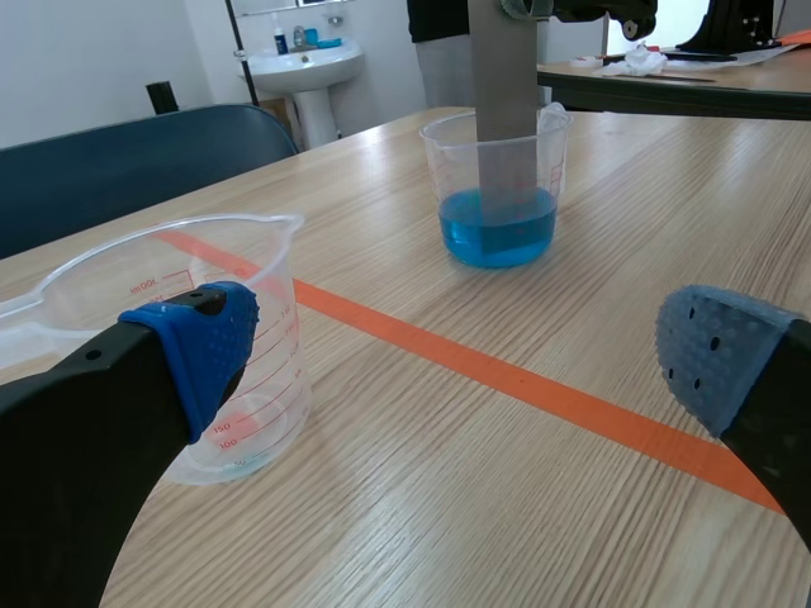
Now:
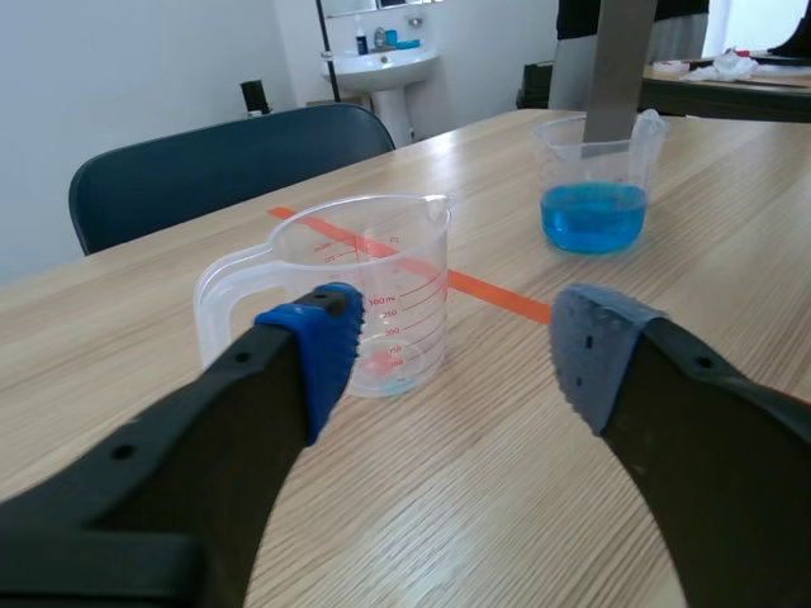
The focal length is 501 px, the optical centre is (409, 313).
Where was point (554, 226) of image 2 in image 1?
[453, 238]
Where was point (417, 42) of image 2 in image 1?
[339, 41]
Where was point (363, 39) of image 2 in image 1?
[281, 39]
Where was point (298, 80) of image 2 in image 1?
[214, 81]
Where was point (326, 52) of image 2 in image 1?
[239, 51]
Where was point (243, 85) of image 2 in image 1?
[149, 87]
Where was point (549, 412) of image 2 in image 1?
[434, 491]
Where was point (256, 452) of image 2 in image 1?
on the gripper
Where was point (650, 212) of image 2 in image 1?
[562, 217]
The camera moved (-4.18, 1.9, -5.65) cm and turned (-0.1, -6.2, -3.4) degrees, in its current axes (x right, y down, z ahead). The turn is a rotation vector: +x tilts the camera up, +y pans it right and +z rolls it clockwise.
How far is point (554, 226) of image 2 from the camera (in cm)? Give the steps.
Match in image 1: (453, 238)
Lens distortion: small
Corrected for the turn = (453, 238) rotated by (0.1, 6.2, 3.4) degrees = (513, 240)
Shift in x = 513 − 554 = -41 px
Pixels from centre = 513 − 409 = 104 px
Depth = (focal length × move right − pixels from centre × move ahead) ÷ shift = (501 × (-4.18) − 104 × (-5.65)) ÷ (-41) = (-2094.18 − (-587.6)) ÷ (-41) = -1506.58 ÷ (-41) = 36.7 cm
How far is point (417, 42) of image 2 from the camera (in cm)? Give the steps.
Match in image 1: (339, 41)
Lens distortion: small
Corrected for the turn = (339, 41) rotated by (0.1, 6.2, 3.4) degrees = (410, 40)
Shift in x = 410 − 417 = -7 px, too small to triangulate
Depth ≈ 233.9 cm
